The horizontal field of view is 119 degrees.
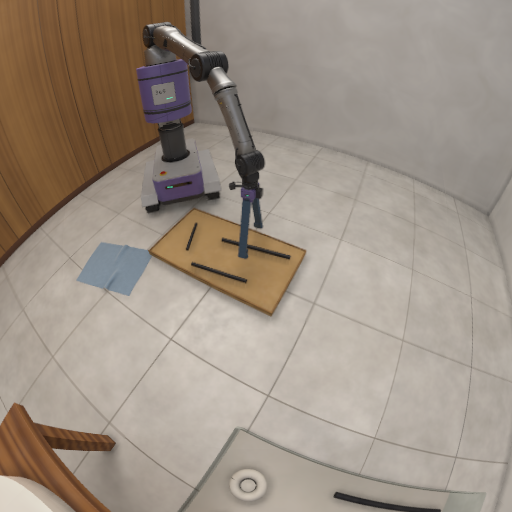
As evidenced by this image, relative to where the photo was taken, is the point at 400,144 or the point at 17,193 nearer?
the point at 17,193

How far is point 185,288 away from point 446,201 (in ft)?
7.07

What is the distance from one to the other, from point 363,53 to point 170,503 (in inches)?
110.42

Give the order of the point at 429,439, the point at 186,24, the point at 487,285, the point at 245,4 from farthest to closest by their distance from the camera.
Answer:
the point at 186,24
the point at 245,4
the point at 487,285
the point at 429,439

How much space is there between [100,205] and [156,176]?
0.61 metres

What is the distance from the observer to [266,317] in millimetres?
1011

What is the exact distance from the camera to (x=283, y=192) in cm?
159.5

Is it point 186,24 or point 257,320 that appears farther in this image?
point 186,24

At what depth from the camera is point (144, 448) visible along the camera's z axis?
2.072 feet

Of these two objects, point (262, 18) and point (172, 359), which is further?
point (262, 18)

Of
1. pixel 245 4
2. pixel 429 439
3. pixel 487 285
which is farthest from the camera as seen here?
pixel 245 4

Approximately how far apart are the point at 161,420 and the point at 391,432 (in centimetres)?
86.5

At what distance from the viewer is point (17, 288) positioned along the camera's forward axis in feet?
3.40

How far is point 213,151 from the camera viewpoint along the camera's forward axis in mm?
2016

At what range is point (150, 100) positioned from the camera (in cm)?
106.1

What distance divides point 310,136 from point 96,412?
2531 millimetres

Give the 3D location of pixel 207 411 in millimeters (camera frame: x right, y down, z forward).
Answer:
(-175, 560, 751)

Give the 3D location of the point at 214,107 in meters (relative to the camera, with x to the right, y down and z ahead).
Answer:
(-0.456, -1.632, 2.337)

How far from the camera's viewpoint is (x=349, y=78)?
1.54 meters

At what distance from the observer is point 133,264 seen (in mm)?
1185

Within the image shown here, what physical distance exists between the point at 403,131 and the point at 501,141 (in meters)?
0.92

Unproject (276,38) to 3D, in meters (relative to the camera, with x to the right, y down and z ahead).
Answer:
(0.177, -1.875, 1.529)

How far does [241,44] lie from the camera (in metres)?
1.69
